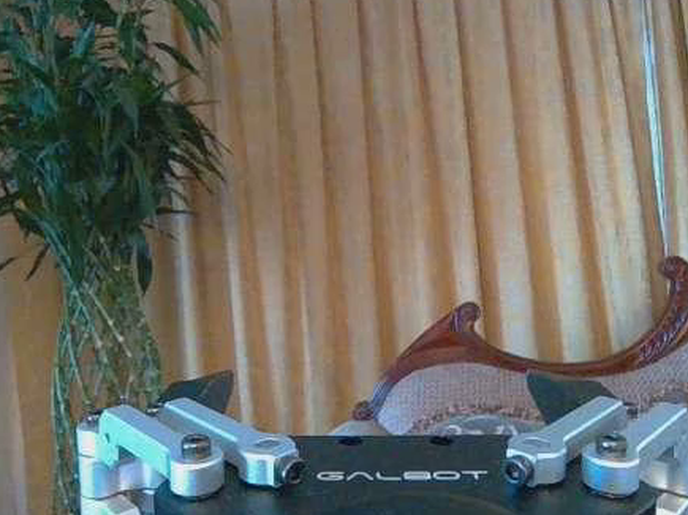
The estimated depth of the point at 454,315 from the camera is 5.7 feet.
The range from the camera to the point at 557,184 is 7.1 feet.
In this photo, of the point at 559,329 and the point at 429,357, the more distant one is the point at 559,329.
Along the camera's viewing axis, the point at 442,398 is 5.3 feet out.
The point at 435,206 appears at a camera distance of 7.4 feet.
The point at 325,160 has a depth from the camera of 7.6 feet.
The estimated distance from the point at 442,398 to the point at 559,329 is 2.6 feet.
